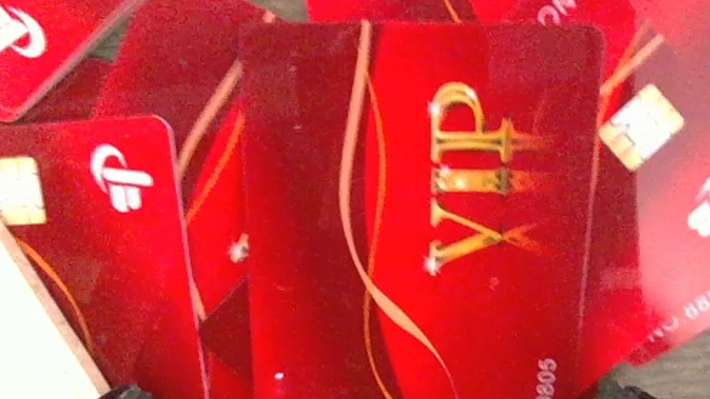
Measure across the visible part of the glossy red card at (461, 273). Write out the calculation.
Physical size ≈ 5.4 cm
Edges: (249, 273), (581, 273)
Size in pixels = 581 - 249 = 332 px
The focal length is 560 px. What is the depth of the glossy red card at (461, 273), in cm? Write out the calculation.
Distance = focal length · physical size / size in pixels = 560 · 5.4 / 332 = 9.1 cm
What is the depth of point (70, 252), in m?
0.091
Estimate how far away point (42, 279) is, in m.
0.092
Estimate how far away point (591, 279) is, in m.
0.090
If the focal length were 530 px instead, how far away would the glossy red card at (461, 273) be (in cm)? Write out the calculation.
Distance = focal length · physical size / size in pixels = 530 · 5.4 / 332 = 8.6 cm
